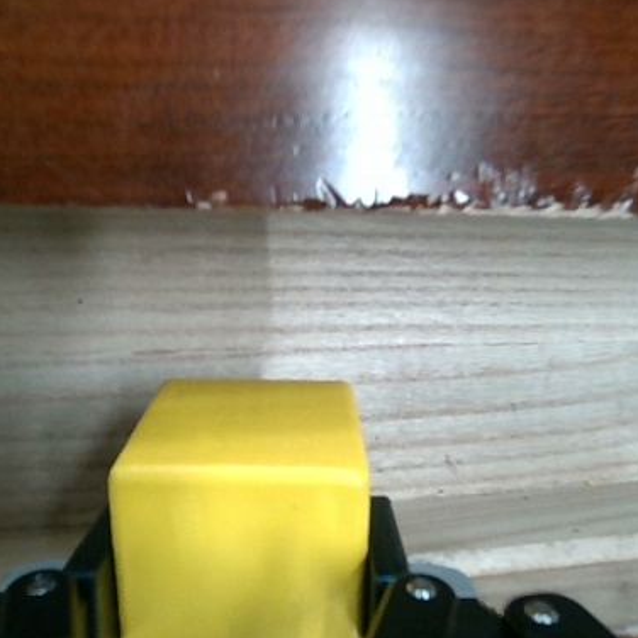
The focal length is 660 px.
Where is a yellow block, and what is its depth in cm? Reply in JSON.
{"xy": [238, 481], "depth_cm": 12.4}
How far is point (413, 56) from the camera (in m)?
0.134
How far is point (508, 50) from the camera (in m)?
0.138
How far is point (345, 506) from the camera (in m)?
0.125
